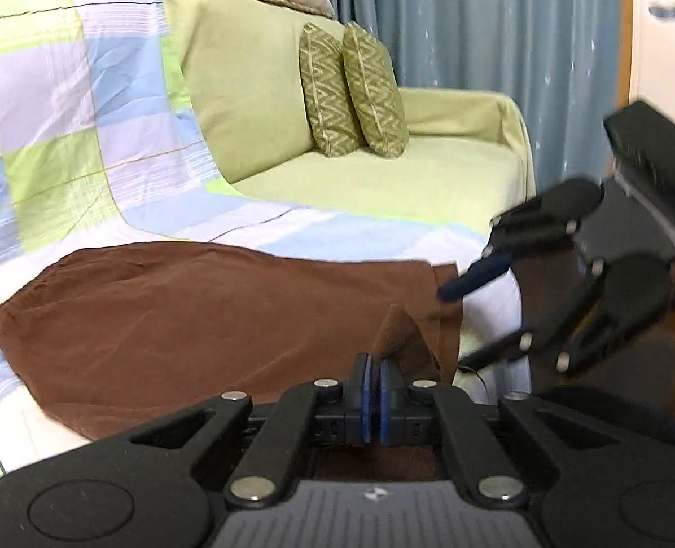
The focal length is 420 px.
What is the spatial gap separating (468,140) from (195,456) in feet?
4.203

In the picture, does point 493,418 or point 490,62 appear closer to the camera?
point 493,418

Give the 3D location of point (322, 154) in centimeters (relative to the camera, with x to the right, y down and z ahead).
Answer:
(-3.9, -28.6, 98.3)

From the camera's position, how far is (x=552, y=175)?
1233mm

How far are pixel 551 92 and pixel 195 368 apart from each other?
1320 mm

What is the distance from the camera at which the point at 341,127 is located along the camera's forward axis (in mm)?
975

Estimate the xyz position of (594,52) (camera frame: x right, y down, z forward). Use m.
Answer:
(0.776, -0.697, 0.991)

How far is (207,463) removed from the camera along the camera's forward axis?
70 mm

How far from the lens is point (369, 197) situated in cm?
68.8

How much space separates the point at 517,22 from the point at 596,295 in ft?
4.215

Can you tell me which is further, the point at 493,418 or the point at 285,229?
the point at 285,229

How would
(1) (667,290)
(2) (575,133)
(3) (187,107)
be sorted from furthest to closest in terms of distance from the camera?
(2) (575,133) > (3) (187,107) > (1) (667,290)

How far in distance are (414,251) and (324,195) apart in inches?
13.10

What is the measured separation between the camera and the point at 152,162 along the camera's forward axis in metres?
0.585

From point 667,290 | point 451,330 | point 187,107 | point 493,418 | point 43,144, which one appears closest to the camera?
point 493,418

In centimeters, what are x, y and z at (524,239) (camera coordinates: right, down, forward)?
(12.5, -2.4, 26.2)

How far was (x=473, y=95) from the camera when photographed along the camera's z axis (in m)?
1.147

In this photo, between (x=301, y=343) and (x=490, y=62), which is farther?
(x=490, y=62)

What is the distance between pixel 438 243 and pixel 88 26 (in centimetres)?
57.3

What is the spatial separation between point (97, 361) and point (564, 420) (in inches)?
11.61

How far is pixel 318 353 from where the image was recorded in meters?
0.273

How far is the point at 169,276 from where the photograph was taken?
348 mm

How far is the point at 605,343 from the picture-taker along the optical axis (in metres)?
0.181
